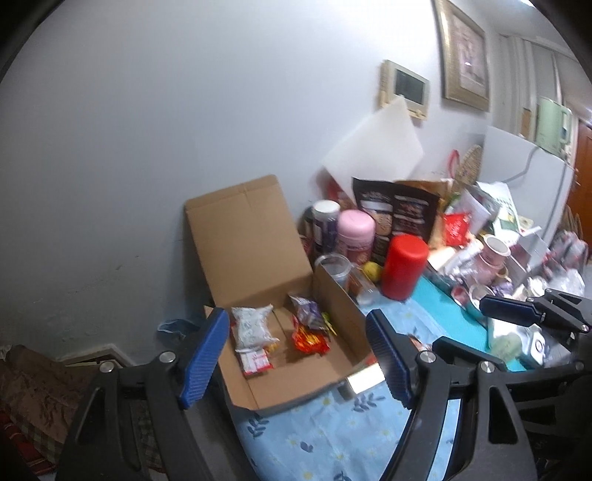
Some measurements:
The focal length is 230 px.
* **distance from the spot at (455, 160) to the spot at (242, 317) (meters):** 1.057
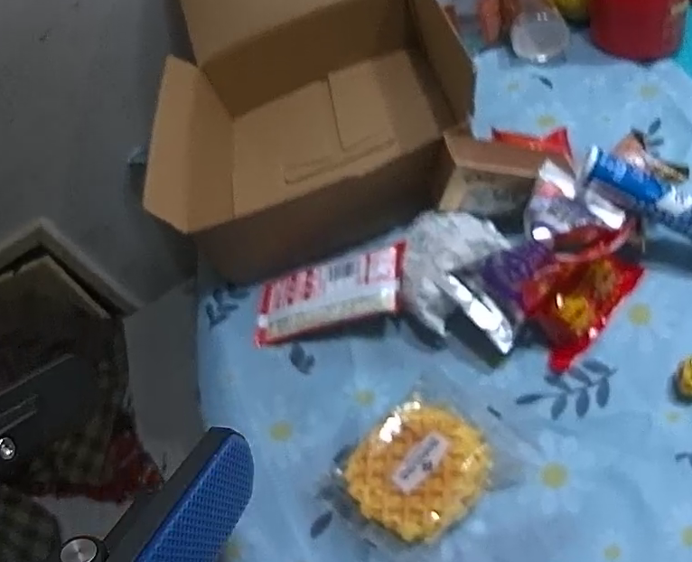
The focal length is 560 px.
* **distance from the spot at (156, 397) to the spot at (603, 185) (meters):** 0.732
